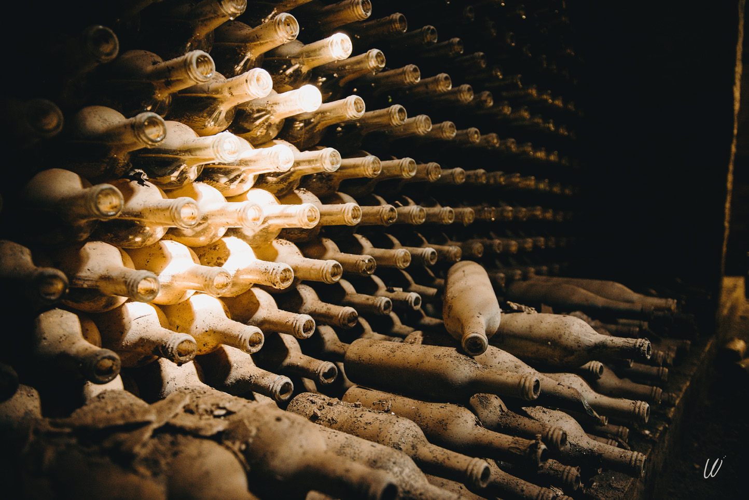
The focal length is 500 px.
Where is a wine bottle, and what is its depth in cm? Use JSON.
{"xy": [390, 435], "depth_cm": 63.1}
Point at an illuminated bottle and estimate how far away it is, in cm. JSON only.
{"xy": [152, 80], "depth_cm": 56.2}
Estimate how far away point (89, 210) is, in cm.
49.0
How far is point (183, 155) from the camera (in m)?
0.60
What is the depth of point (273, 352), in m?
0.77
